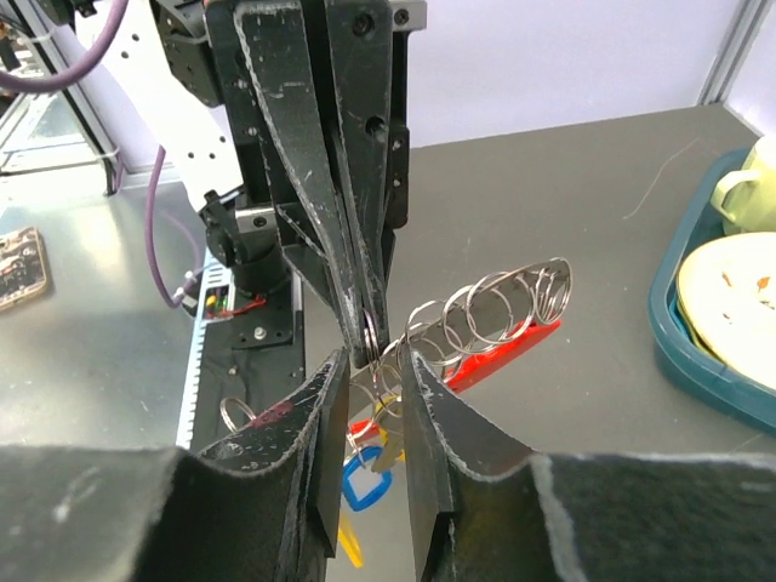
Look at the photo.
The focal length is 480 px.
**Question:** How much lateral travel brings the tool tip in line with the teal tray at column 740, row 397? A rough figure will do. Reply in plain English.
**Answer:** From here, 29 cm right.

**Question:** How much approach distance remains between the fingertips and the teal tray at column 740, row 397? A rough figure will do. Reply in plain English.
**Answer:** Still 10 cm.

